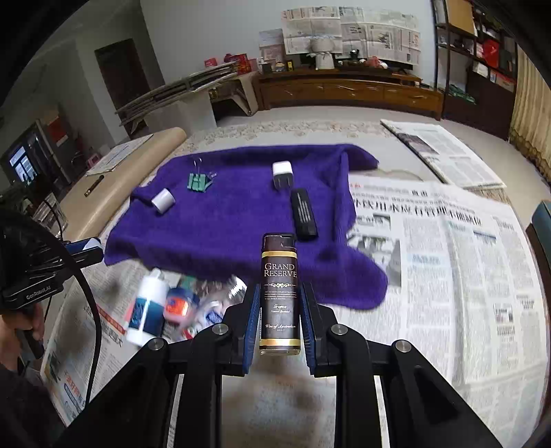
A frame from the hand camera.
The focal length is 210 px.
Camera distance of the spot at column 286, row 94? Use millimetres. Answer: The depth is 1712 millimetres.
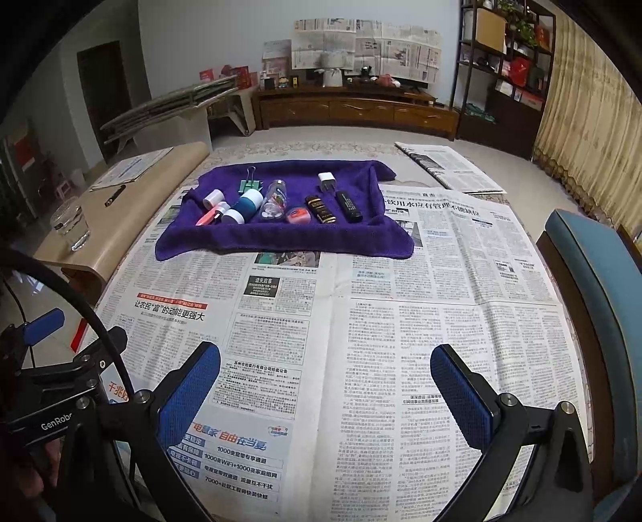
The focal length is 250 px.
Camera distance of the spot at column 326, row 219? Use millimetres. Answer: The depth is 365 millimetres.
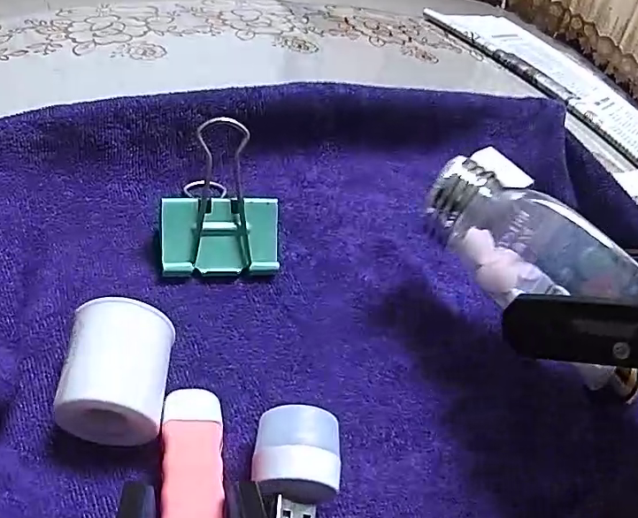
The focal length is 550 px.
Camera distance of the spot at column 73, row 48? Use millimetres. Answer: The depth is 308 millimetres.
